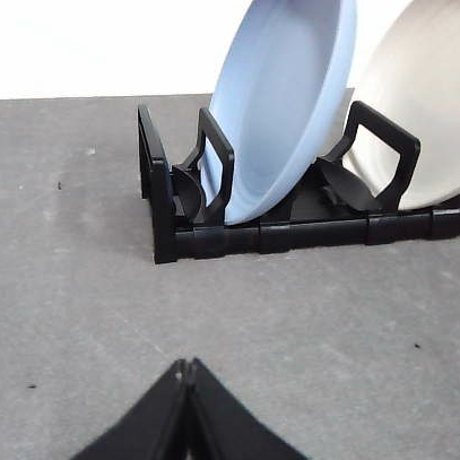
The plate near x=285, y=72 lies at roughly 39.8 centimeters from the camera.
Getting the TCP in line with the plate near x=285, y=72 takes 7.5 centimeters right and 7.6 centimeters up.
